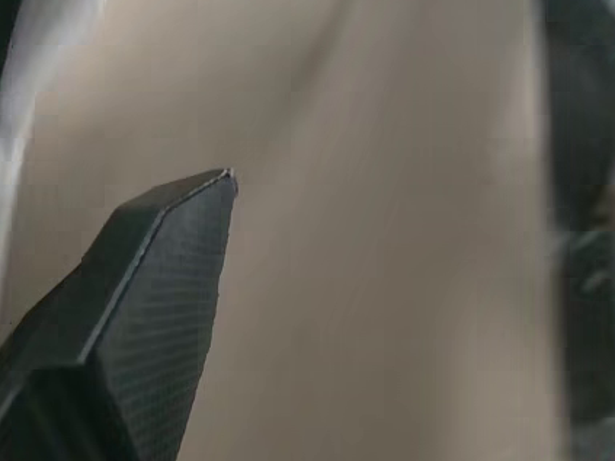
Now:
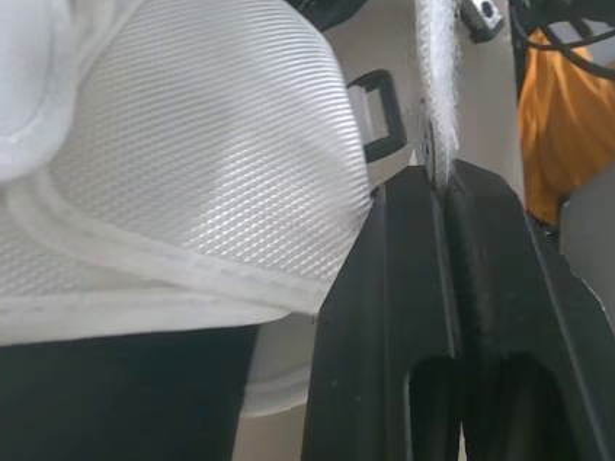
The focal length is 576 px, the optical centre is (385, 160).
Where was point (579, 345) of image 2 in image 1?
on the gripper
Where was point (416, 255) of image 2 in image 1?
on the gripper
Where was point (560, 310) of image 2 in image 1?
on the gripper
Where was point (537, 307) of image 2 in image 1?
on the gripper
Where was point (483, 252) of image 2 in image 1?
on the gripper
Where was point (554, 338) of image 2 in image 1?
on the gripper
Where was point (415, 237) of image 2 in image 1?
on the gripper
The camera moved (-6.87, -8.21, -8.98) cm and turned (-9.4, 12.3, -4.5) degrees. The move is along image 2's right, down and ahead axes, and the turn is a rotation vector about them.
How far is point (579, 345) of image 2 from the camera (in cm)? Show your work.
Match in image 1: it moves with the camera, so can't triangulate
Depth ≈ 5.8 cm
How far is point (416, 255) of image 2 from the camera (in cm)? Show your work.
Match in image 1: it moves with the camera, so can't triangulate
Depth ≈ 6.7 cm
